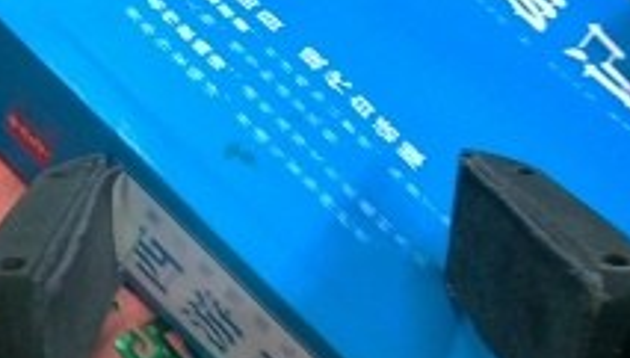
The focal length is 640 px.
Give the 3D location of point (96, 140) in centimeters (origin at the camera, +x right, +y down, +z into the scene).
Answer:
(-3.7, -0.6, 10.4)

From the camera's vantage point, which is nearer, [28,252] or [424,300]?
[28,252]

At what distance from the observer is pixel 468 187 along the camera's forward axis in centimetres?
9.4

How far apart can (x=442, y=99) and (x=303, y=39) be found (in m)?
0.04

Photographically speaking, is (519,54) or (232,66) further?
(519,54)

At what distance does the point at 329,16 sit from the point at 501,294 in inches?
3.22

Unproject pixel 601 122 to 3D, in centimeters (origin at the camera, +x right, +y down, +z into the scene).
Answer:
(7.2, -1.5, 17.5)

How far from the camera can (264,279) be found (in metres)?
0.10

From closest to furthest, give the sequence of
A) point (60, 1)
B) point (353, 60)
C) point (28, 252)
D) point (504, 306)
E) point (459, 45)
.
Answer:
point (28, 252) → point (504, 306) → point (60, 1) → point (353, 60) → point (459, 45)

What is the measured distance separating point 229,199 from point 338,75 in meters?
0.04

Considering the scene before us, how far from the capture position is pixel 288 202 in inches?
4.52

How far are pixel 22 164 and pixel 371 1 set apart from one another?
0.09 m

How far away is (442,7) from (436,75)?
0.03m

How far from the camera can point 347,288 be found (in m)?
0.11

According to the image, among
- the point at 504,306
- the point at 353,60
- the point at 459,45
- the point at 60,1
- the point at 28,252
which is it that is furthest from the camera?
the point at 459,45

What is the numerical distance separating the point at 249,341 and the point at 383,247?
0.096ft

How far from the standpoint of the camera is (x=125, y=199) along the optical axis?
9.8 cm

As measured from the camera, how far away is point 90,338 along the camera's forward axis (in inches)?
3.14

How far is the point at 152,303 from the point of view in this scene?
0.356 ft

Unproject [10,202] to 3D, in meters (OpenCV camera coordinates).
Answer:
(-0.051, 0.004, 0.102)

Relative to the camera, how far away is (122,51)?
0.375ft

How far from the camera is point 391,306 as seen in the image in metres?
0.10
